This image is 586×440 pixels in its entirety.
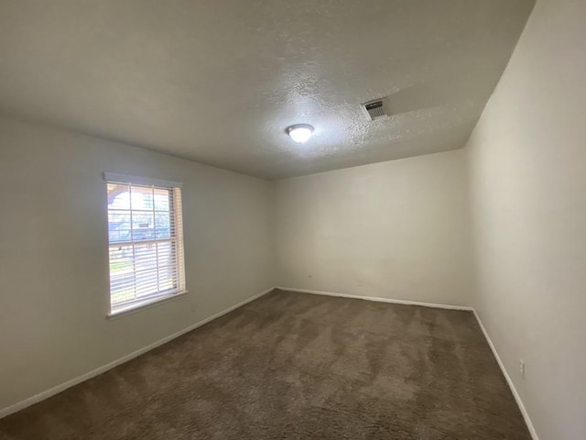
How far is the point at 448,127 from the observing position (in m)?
2.85

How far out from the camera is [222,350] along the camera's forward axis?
2.91 metres

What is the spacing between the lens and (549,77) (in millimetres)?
1156

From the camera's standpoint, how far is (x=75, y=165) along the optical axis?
246cm

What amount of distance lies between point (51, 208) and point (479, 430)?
3961 mm

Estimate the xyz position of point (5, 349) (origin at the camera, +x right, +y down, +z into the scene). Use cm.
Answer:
(-240, 108, 202)

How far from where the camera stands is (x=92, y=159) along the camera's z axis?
8.50ft

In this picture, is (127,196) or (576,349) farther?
(127,196)

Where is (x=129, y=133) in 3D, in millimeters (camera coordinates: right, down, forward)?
(-1719, -910, 2547)

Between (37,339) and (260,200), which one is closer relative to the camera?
(37,339)

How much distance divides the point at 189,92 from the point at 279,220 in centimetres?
384

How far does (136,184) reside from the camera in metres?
2.97

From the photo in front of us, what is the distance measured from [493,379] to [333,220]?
3209 millimetres

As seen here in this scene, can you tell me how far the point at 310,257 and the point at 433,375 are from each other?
3.09m

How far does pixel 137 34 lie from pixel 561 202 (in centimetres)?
224

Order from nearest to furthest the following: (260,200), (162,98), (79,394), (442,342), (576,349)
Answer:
(576,349)
(162,98)
(79,394)
(442,342)
(260,200)

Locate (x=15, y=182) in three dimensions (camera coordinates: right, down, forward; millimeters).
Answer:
(-2425, -324, 2113)

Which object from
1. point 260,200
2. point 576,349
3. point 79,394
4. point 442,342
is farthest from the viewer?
point 260,200

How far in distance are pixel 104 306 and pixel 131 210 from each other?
1094 mm

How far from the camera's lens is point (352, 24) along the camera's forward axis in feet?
4.11

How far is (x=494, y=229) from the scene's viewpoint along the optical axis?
2.32 meters

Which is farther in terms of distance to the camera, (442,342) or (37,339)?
(442,342)

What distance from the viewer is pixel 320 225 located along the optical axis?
198 inches
